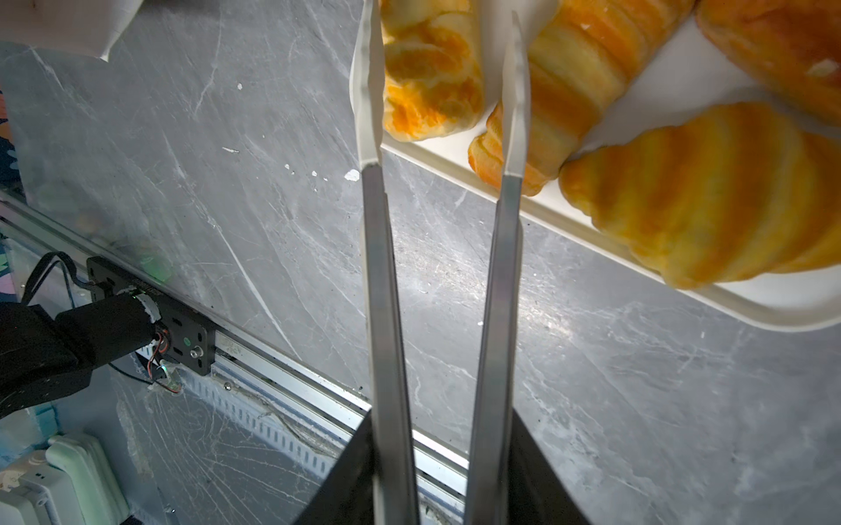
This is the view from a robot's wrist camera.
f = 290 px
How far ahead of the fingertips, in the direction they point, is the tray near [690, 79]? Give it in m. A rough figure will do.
0.11 m.
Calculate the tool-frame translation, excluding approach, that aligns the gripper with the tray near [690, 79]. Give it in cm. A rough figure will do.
The gripper should go 13 cm right and 9 cm up.
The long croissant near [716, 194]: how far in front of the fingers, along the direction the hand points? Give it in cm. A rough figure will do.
Roughly 6 cm.
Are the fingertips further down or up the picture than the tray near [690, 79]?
In the picture, the fingertips appear further down.
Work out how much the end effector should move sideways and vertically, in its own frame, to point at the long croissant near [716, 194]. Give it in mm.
You'd move 117 mm right and 53 mm up.
